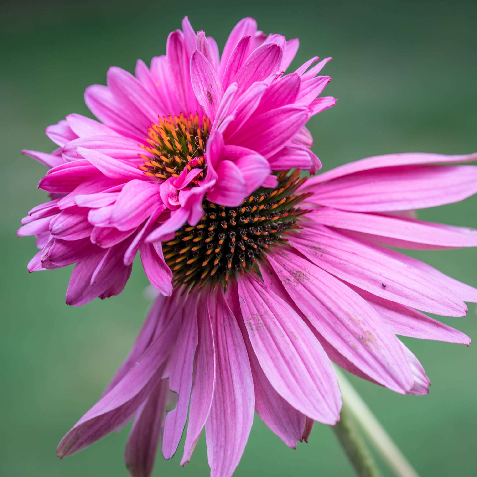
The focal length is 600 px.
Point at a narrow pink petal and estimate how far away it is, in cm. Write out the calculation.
Location: (375, 271)
Endpoints: (292, 235), (464, 311)
Span in pixels = sqrt((464 - 292)^2 + (311 - 235)^2) = 188 px
Physical span: about 3.5 cm
Distance from the camera = focal length * physical span / span in pixels = 600 * 3.5 / 188 = 11.2 cm
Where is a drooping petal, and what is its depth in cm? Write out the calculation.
Location: (201, 380)
Endpoints: (187, 460), (207, 293)
Span in pixels = sqrt((207 - 187)^2 + (460 - 293)^2) = 168 px
Physical span: about 3.1 cm
Distance from the camera = focal length * physical span / span in pixels = 600 * 3.1 / 168 = 11.1 cm
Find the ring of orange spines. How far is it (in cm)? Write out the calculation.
Location: (235, 234)
Endpoints: (173, 272), (305, 179)
Span in pixels = sqrt((305 - 173)^2 + (272 - 179)^2) = 161 px
Physical span: about 3.3 cm
Distance from the camera = focal length * physical span / span in pixels = 600 * 3.3 / 161 = 12.3 cm
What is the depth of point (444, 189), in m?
0.126
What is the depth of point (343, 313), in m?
0.107
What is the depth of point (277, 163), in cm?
10.8
